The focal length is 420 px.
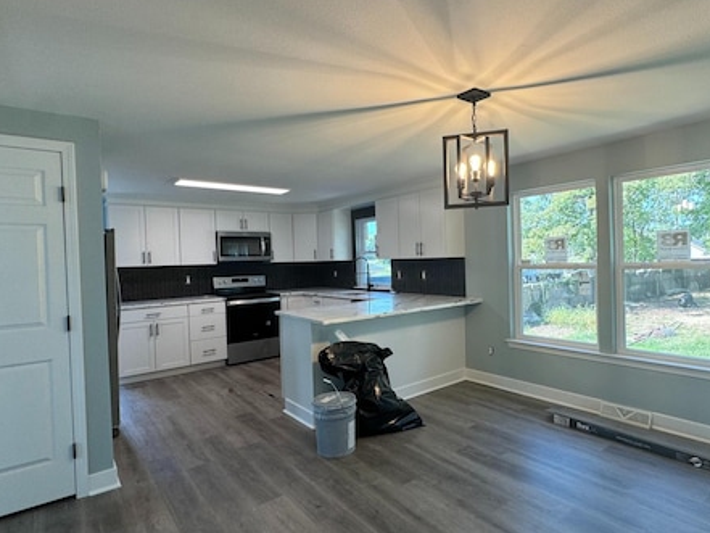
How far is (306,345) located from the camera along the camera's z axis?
146 inches

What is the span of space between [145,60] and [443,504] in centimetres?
274

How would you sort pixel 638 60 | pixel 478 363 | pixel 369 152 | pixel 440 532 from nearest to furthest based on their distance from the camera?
pixel 638 60
pixel 440 532
pixel 369 152
pixel 478 363

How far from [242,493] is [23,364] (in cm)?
147

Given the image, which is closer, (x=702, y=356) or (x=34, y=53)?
(x=34, y=53)

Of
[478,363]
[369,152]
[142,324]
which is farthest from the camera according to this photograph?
[142,324]

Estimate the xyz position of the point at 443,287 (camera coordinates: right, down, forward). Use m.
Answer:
(1.13, 0.26, 5.07)

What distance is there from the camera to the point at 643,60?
1.81 meters

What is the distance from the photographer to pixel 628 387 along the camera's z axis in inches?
128

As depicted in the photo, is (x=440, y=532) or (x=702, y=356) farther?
(x=702, y=356)

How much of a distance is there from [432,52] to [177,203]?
5.02m

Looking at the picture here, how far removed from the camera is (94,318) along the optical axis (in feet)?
9.33

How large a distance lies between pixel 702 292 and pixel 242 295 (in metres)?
5.61

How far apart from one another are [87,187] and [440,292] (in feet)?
12.0

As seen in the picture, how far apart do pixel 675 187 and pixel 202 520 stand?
155 inches

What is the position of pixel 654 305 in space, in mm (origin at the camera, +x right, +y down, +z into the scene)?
(2473, 319, 3138)

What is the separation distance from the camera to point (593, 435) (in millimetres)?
3052

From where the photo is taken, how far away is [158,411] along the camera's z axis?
4329 millimetres

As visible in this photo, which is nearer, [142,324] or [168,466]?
[168,466]

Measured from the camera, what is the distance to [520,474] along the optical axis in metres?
2.61

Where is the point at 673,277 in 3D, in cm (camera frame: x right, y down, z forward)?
(253, 9, 300)

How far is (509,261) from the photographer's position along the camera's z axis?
417cm

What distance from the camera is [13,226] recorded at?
2644mm
